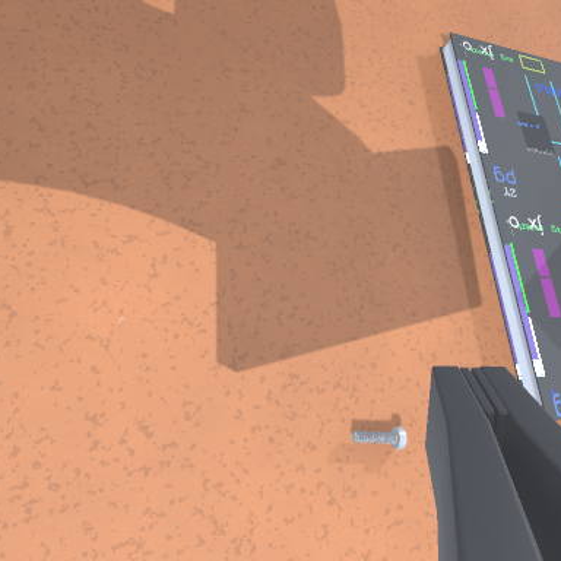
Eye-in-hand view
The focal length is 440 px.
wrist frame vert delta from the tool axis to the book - up by 3 centimeters
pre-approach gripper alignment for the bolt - left by 1 centimeter, then down by 4 centimeters
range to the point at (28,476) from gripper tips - 12 centimeters
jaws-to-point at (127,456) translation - left by 10 centimeters, then down by 3 centimeters, then forward by 2 centimeters
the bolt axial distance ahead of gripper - 4 centimeters
